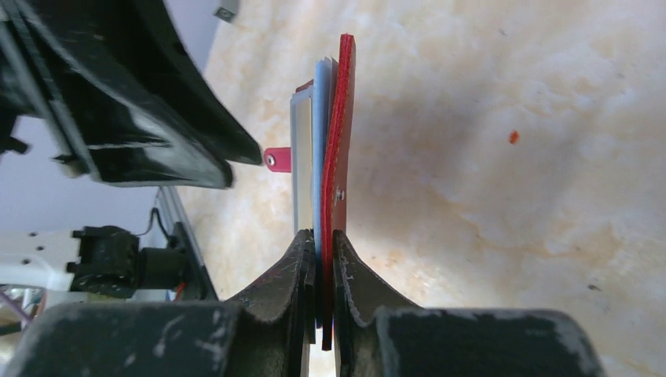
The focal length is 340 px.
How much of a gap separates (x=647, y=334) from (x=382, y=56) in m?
0.232

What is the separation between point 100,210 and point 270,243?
1.879 feet

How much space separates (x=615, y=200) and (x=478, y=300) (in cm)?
7.9

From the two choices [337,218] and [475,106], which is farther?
[475,106]

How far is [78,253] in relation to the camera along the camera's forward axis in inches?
16.88

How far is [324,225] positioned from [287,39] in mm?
356

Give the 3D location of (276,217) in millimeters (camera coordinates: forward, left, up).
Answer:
(359, 60, -28)

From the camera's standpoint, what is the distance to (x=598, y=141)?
151mm

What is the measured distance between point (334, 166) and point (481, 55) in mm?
151

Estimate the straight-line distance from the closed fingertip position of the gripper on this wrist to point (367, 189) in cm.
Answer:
11.7

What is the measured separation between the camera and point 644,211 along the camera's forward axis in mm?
136

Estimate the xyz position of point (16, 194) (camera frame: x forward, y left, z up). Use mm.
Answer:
(637, 601, -7)

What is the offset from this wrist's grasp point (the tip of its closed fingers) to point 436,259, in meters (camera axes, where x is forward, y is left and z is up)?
(0.056, -0.066, -0.021)

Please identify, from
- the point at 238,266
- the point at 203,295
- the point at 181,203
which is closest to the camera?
the point at 238,266

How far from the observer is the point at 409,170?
23.1 cm

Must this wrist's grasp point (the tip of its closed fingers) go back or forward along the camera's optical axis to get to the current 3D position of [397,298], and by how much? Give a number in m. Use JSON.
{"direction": "back", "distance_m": 0.071}

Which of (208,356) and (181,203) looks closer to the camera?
(208,356)

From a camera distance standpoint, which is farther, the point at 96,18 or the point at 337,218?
the point at 96,18

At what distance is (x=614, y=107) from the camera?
0.149 metres

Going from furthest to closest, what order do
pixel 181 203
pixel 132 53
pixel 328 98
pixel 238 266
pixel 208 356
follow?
pixel 181 203
pixel 238 266
pixel 132 53
pixel 328 98
pixel 208 356

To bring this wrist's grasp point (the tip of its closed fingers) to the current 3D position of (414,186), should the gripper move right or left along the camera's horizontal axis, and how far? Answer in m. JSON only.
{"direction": "right", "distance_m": 0.058}

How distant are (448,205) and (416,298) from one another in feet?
0.201

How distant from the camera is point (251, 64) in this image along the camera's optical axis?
0.478 m

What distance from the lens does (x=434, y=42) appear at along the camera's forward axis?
0.763ft

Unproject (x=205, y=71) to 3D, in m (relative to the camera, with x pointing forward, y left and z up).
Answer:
(0.654, 0.247, 0.230)

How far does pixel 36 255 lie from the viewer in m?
0.397

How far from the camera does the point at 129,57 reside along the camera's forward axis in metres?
0.187
